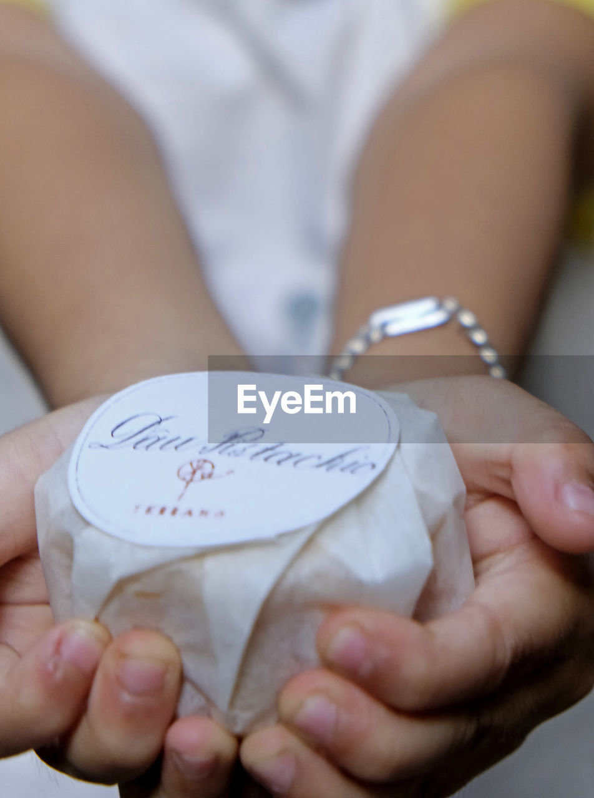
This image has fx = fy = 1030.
(1) Which is the more faraway one, the surface at column 507, row 342 or the surface at column 384, row 665?
Solution: surface at column 507, row 342
(2) What's the z-distance of the round label sticker from the camera, in centimetres? A rough figure will do. Digits only.
Solution: 20
(3) Which of the crumpled paper wrapping and the surface at column 349, row 411 is at the greater distance from the camera?
Solution: surface at column 349, row 411
(4) In this picture, how far from the camera is the surface at column 410, row 340, in centimetres? A rough figure will do. Digits only.
Solution: 28
(5) The surface at column 507, row 342 and the crumpled paper wrapping at column 268, row 578: distance, in centimetres? A rough figure will do. Digits only.
Solution: 14
